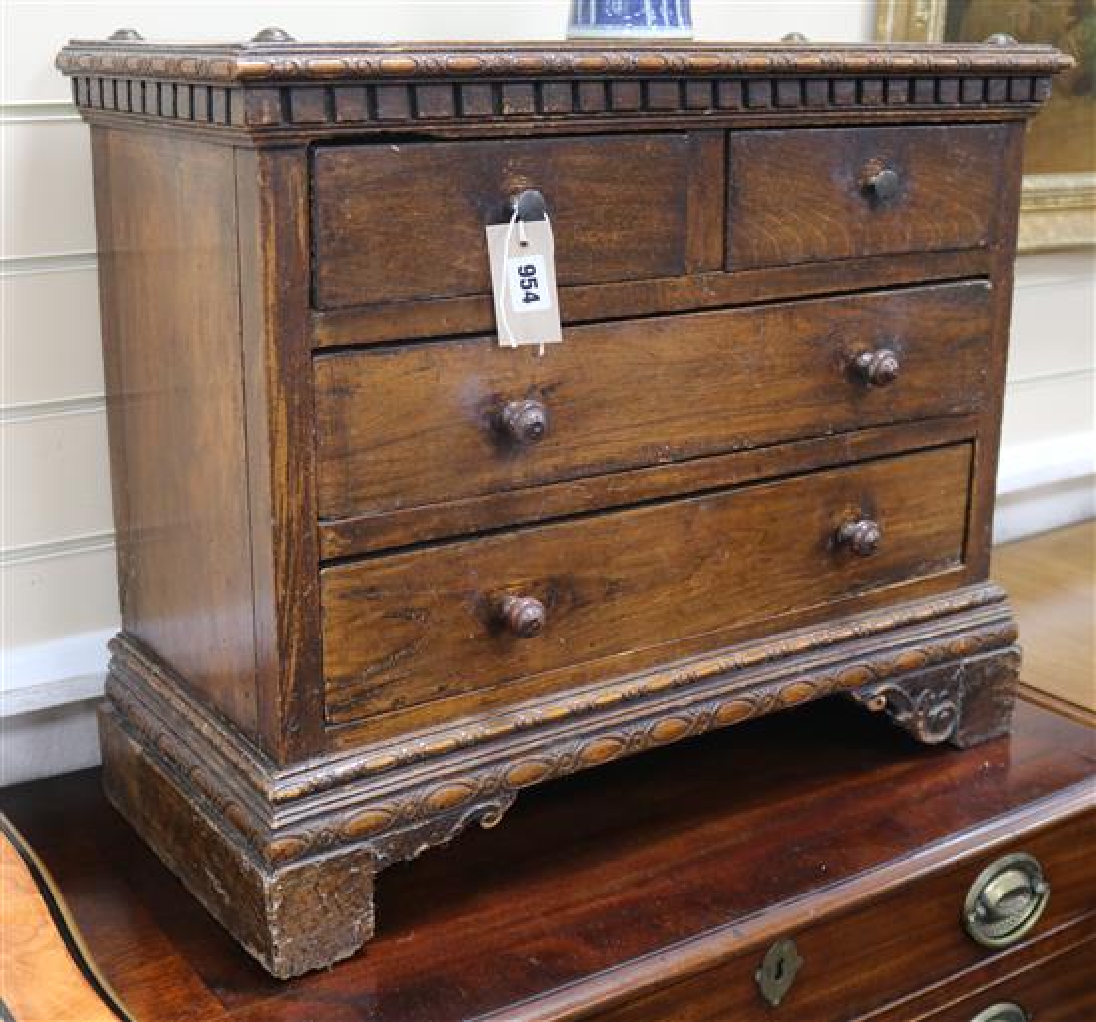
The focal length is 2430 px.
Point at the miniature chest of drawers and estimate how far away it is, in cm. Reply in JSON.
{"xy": [529, 485], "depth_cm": 148.9}
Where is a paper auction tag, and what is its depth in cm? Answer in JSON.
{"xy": [525, 281], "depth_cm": 144.5}
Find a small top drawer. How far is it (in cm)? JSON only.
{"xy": [477, 186], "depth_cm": 141.9}
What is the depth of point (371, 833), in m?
1.462
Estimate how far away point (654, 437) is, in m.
1.536
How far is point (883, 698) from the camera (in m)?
1.695
